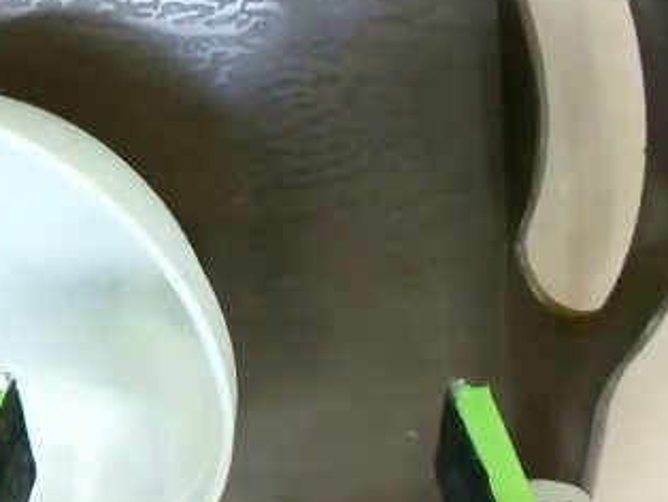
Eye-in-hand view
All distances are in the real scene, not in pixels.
**Kindly provide the distance between pixel (364, 218) and pixel (290, 466).**
7.4 centimeters

**Is pixel (418, 20) in front of pixel (558, 475), as seen from the camera?**
yes

**So which is further, pixel (290, 466) or pixel (364, 218)?**
pixel (290, 466)

**Find the distance between pixel (237, 341) and the camera.**
18.3 centimeters

**depth of pixel (579, 256)**
16.8 centimeters

**Compute the depth of pixel (188, 183) in camera coordinates.**
16.4 centimeters

**Could you work out the distance between pixel (237, 341) and pixel (558, 475)?**
8.8 centimeters

